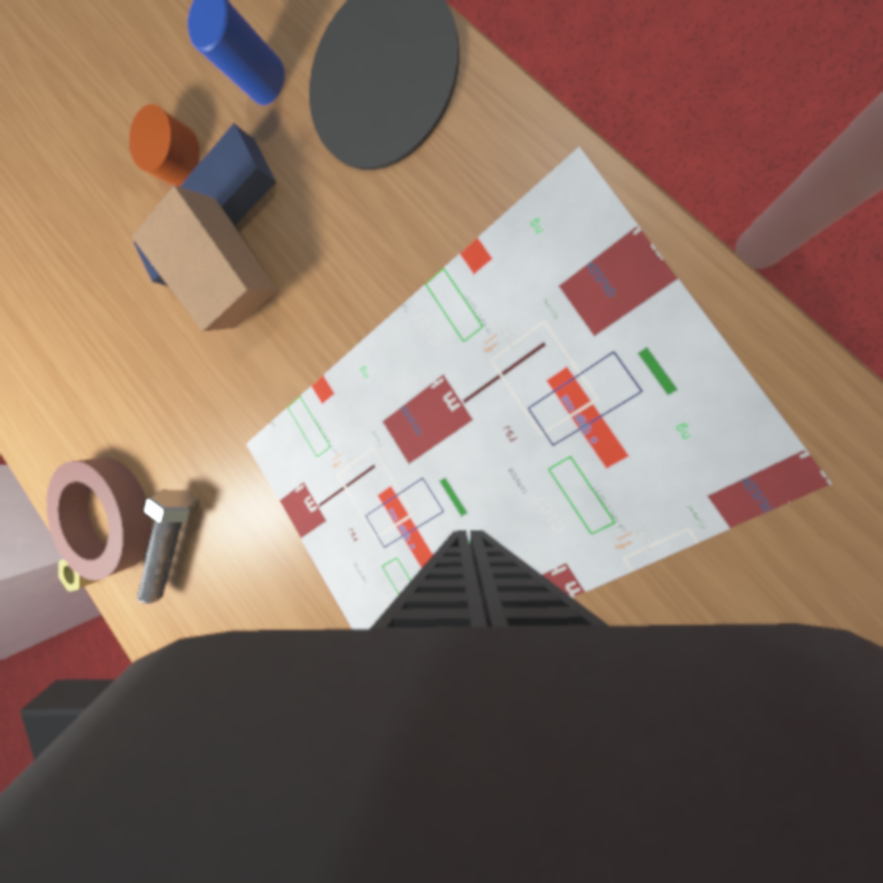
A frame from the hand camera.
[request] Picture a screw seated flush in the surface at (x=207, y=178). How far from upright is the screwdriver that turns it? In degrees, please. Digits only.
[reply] 0
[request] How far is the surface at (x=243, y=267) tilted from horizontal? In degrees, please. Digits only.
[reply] 89
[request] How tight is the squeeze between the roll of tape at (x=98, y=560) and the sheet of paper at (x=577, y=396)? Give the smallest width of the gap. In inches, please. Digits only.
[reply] 5
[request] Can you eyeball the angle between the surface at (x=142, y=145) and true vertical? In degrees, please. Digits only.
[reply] 90
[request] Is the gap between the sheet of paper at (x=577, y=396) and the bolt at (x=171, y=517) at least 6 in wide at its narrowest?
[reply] No.
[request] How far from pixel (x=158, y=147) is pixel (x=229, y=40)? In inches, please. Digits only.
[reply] 4
